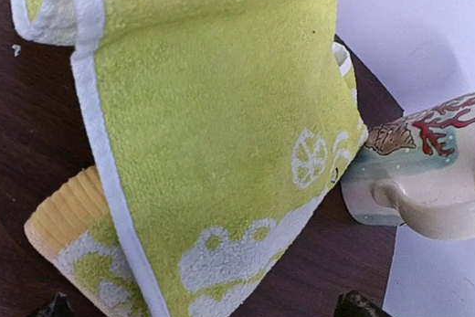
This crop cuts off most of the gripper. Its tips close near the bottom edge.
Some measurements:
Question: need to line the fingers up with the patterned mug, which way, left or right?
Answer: Right

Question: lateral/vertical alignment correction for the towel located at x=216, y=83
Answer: Right: 0.1 in, then up: 2.6 in

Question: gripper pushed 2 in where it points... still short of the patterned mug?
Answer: Yes

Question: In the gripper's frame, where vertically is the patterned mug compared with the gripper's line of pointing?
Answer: Up: 0.6 in

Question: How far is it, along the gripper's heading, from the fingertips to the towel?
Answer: About 1.9 in

